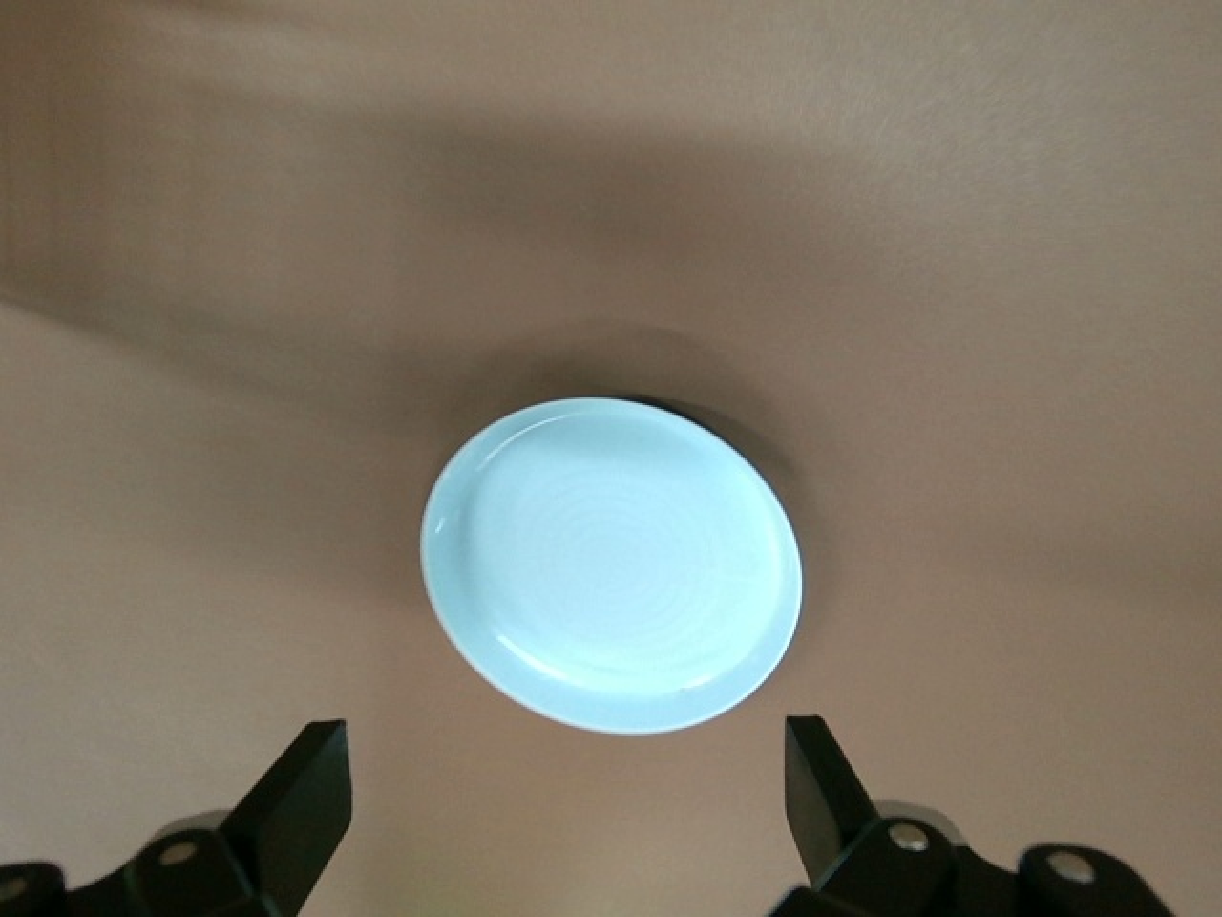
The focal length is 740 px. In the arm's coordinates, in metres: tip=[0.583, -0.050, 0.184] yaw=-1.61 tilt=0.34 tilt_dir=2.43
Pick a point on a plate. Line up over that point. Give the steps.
Plate: at (608, 554)
Going straight down, the gripper lands at: (676, 443)
Offset right in the image ≈ -0.033 m
Offset up in the image ≈ -0.060 m
Image right, in the arm's axes = (cos(yaw), sin(yaw)) = (cos(-1.61), sin(-1.61)) = (-0.039, -0.999)
Image up, in the arm's axes = (-sin(yaw), cos(yaw)) = (0.999, -0.039)
Move = offset right × image right + offset up × image up = -0.033 × (-0.039, -0.999) + (-0.060) × (0.999, -0.039) = (-0.059, 0.035) m
New position = tip + move = (0.583, -0.050) + (-0.059, 0.035) = (0.524, -0.015) m
Length of the move = √((-0.059)² + 0.035²) = 0.069 m
Lined up before moving (within 0.02 m)? 0.069 ≥ 0.02, so no
